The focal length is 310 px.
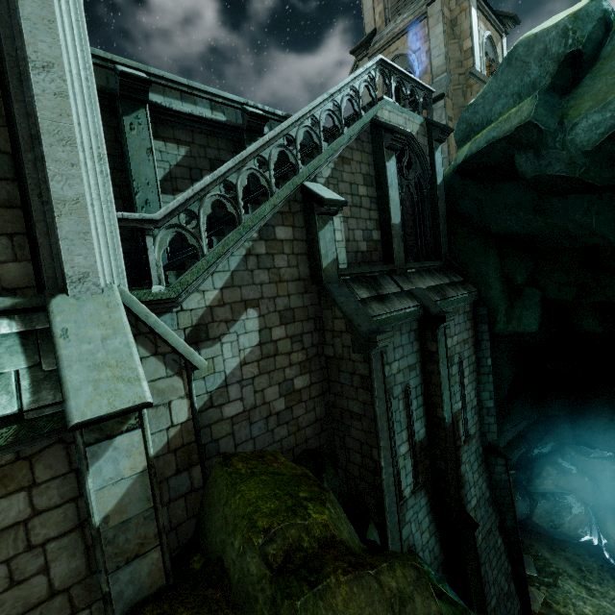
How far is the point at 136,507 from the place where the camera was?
3.72 m

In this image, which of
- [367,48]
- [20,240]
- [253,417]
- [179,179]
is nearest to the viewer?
[20,240]

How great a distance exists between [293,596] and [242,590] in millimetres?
734

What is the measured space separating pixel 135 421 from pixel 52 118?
12.7 ft

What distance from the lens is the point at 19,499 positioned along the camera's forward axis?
3299 mm

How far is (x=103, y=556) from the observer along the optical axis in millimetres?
3477

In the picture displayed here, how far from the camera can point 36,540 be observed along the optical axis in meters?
3.38

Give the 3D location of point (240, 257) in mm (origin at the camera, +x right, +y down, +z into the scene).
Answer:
(-1432, -1082, 6594)

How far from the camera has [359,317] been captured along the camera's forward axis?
720 centimetres

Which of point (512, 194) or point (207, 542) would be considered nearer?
point (207, 542)

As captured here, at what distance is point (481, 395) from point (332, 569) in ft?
35.4

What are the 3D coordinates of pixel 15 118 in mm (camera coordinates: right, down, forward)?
(-3549, -2298, 3742)

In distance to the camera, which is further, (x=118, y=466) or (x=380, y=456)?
(x=380, y=456)

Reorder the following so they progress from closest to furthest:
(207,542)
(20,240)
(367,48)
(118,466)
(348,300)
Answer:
(118,466)
(20,240)
(207,542)
(348,300)
(367,48)

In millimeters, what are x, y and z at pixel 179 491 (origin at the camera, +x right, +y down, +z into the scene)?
(-2094, 3004, 5020)

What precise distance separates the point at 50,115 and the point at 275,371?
563cm

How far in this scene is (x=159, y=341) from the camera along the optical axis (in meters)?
4.87

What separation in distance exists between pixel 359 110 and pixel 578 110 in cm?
519

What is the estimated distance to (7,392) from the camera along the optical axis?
3.19 m

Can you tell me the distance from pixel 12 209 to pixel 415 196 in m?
10.9

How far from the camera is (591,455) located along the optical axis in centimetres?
1655

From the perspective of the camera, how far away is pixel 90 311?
12.8ft

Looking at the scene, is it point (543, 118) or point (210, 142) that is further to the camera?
point (210, 142)
